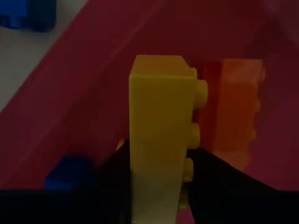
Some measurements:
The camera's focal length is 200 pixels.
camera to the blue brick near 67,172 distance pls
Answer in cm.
approx. 12.6 cm
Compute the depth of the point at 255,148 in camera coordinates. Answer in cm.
approx. 14.8 cm
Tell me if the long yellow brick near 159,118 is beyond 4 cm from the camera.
yes
